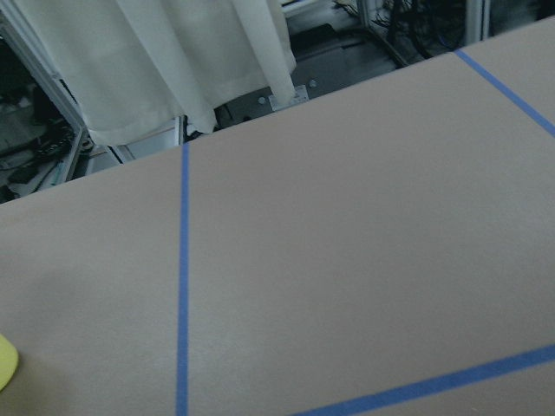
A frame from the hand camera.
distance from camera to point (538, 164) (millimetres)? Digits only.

380

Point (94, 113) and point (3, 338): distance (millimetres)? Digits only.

884

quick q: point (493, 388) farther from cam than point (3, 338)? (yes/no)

no

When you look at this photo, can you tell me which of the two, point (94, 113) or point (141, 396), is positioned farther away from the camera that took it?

point (94, 113)

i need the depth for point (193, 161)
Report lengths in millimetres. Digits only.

552

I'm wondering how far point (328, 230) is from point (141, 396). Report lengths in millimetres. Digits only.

221

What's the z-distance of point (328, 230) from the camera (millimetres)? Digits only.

399

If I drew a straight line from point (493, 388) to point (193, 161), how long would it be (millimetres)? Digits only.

428

